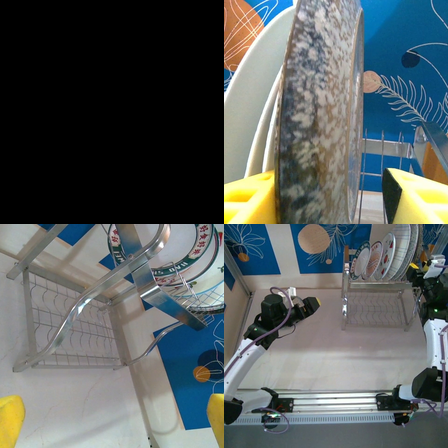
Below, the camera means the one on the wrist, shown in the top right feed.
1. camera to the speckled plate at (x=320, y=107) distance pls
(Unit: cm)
7.8 cm
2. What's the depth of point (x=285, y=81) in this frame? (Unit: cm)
6.9 cm
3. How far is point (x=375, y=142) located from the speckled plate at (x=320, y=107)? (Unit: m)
0.277 m
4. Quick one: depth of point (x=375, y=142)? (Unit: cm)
33.7 cm
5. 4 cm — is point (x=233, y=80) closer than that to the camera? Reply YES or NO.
NO
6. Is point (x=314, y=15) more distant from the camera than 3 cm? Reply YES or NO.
YES
